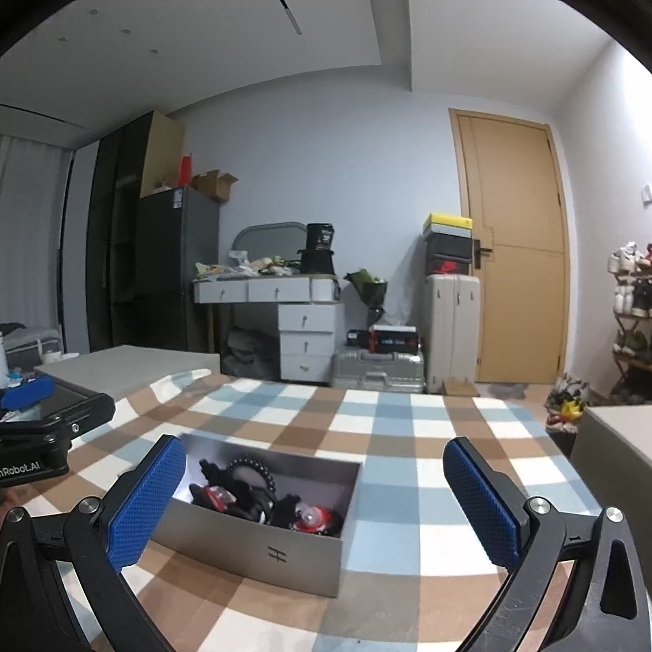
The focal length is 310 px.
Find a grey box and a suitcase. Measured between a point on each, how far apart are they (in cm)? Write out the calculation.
Grey box: at (303, 562), depth: about 16.1 cm
Suitcase: at (356, 367), depth: about 151.9 cm
Difference across the image: about 21.3 cm
Depth difference = 151.9 - 16.1 = 135.8 cm
Total distance = sqrt(difference across the image^2 + depth difference^2) = sqrt(21.3^2 + 135.8^2) = 137.5 cm
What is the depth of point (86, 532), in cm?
4.9
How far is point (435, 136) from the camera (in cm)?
178.7
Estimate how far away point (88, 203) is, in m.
2.103
